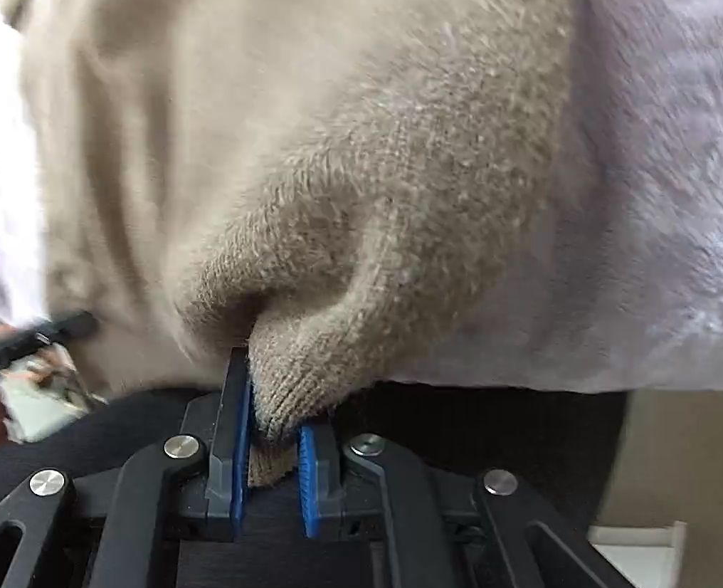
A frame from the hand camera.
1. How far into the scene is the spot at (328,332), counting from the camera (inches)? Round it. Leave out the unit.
4
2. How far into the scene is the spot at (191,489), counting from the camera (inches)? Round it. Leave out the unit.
3
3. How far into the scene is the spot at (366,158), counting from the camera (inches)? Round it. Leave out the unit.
4
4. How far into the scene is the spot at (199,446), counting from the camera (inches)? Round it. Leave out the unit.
3
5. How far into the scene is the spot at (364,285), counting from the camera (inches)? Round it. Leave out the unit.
4
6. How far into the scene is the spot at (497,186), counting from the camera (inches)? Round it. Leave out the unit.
4
